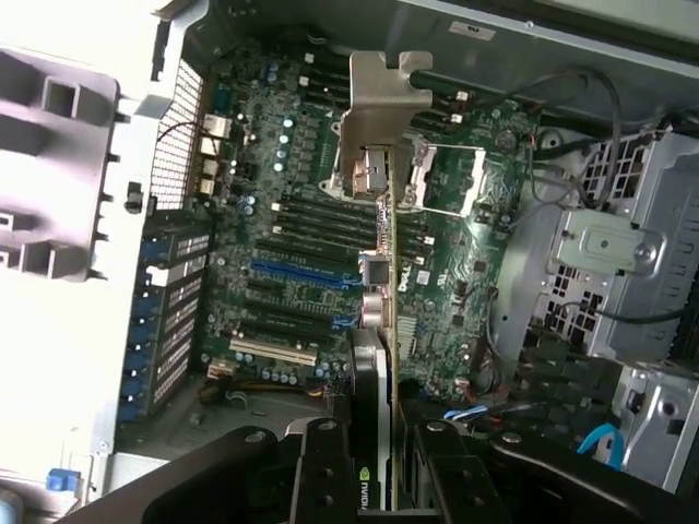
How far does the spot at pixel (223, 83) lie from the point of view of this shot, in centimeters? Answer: Roughly 39.1 cm.
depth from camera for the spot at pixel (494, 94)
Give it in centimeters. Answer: It's 40.1 cm away.
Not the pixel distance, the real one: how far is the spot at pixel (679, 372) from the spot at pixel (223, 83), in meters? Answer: roughly 0.458 m
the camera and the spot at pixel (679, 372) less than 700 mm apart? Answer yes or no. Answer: Yes.
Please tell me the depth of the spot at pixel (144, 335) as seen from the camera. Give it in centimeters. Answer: Close to 31.1 cm.
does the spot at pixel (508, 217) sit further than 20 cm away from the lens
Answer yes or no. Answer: Yes.
